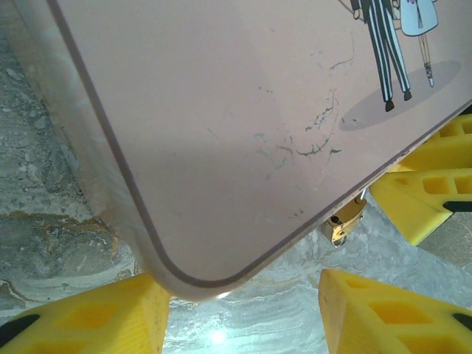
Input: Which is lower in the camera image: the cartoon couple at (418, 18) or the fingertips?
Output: The fingertips
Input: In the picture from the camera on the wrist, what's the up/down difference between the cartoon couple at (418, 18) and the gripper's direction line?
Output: Up 80 mm
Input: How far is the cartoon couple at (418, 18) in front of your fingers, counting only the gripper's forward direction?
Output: ~63 mm
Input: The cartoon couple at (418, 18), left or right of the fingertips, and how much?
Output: Right 70 mm
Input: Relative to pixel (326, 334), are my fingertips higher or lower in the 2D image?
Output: Higher
